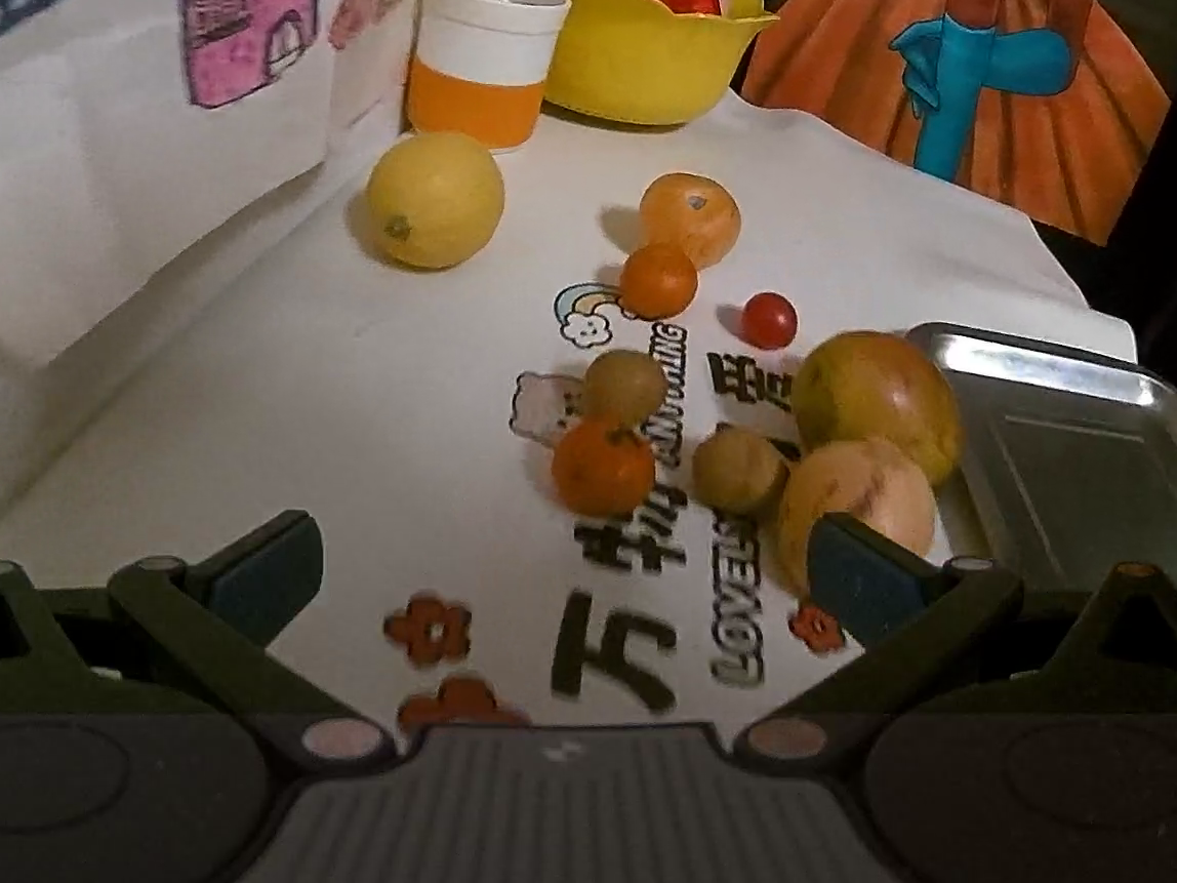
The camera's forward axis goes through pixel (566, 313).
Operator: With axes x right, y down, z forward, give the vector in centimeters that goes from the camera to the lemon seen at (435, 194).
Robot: (-4.9, -5.3, 28.5)
